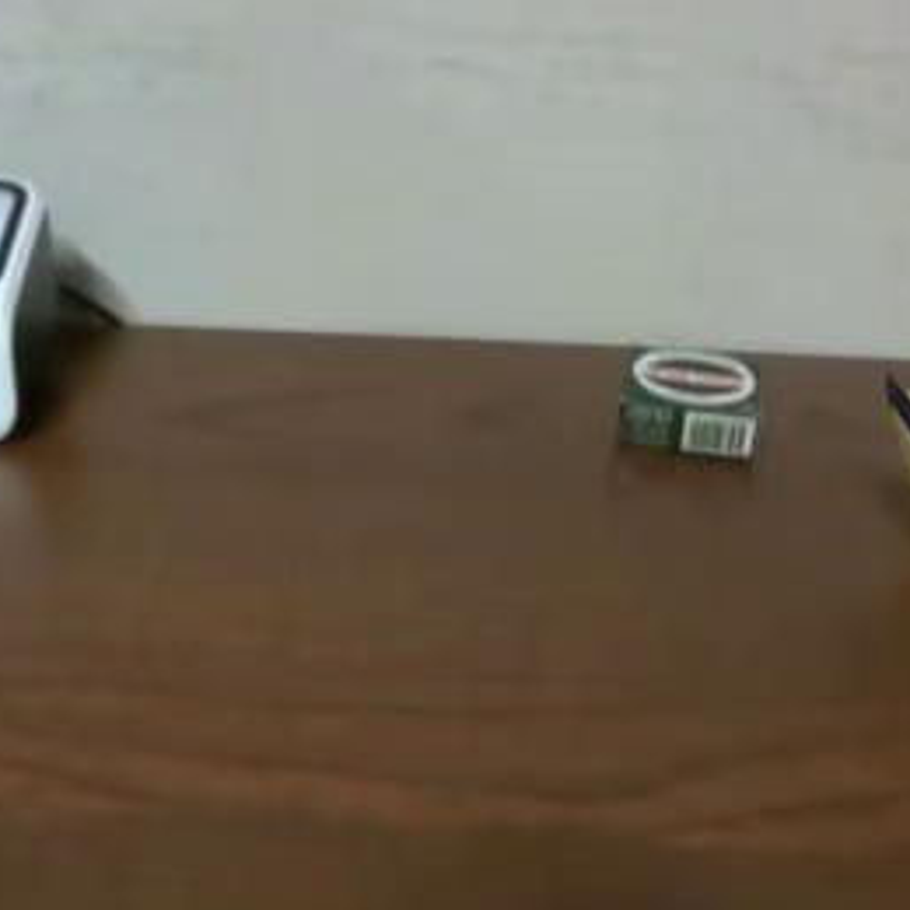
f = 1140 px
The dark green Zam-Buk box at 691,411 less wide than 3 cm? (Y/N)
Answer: N.
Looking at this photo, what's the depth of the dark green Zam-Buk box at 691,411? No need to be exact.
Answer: Depth: 51 cm.
